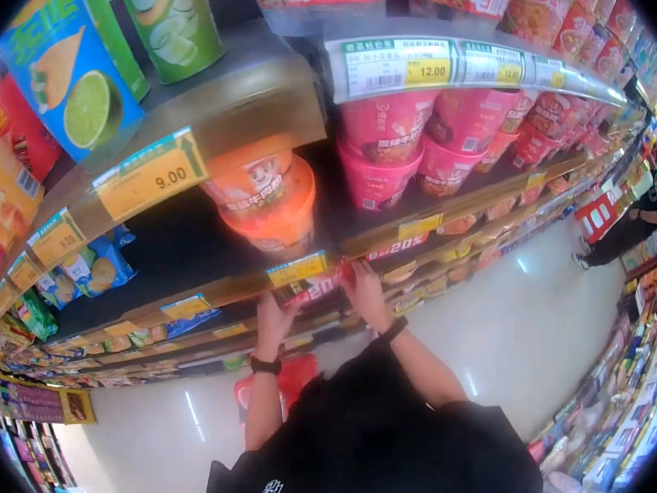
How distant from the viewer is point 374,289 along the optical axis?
49.5 cm

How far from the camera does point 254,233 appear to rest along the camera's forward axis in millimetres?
264

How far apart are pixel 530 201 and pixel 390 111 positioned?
78.1 centimetres

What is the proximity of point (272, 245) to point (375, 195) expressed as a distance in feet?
0.506

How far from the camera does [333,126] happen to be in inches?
10.81

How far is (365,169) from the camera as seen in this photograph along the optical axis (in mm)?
299

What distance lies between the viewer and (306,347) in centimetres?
131.1

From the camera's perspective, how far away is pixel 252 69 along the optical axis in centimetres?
16.0

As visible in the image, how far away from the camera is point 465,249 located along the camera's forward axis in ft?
2.565

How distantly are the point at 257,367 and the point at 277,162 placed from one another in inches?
16.35

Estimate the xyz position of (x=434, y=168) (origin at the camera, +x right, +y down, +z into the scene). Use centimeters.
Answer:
(15.4, -11.3, 33.2)

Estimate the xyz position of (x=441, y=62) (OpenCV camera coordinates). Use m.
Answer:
(0.078, -0.126, 0.126)

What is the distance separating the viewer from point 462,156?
287mm

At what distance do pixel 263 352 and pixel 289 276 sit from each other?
192 mm

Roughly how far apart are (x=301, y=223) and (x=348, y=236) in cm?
15.2

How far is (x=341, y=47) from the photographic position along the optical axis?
0.110 metres

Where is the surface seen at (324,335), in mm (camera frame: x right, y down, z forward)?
(-20, 468, 1270)
